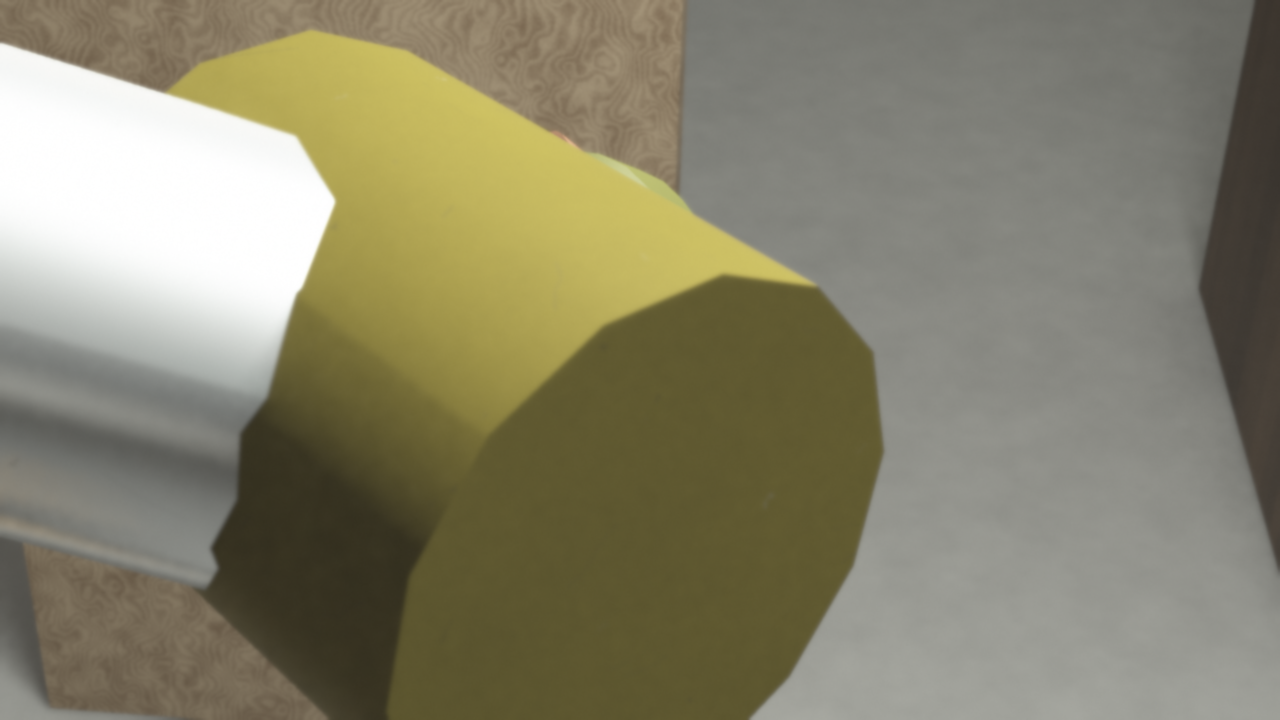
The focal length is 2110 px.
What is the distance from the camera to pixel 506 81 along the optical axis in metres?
1.565

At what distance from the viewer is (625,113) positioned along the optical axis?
1.571 m

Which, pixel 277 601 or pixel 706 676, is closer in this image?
pixel 277 601

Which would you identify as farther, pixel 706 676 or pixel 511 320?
pixel 706 676

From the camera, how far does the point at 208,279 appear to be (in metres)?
0.217

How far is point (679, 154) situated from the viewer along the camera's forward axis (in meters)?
1.639

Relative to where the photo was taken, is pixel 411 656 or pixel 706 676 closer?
pixel 411 656

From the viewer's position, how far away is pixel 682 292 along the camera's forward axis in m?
0.207

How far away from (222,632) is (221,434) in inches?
67.20

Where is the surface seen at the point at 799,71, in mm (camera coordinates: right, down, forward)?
(240, -434, 3168)

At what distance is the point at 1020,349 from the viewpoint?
8.264 feet

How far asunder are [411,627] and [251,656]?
1.735m

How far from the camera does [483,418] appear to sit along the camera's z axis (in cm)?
19.9

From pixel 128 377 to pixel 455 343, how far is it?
1.38 inches

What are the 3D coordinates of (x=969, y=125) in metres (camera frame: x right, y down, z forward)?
(0.474, -0.337, 3.027)

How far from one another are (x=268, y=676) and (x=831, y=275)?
1028 millimetres

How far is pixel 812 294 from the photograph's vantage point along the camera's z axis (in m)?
0.221

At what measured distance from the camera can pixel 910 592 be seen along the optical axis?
212.4cm

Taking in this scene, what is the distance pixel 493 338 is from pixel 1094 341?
2400 mm

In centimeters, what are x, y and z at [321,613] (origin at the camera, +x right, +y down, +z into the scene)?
(-3.2, 2.5, 21.1)
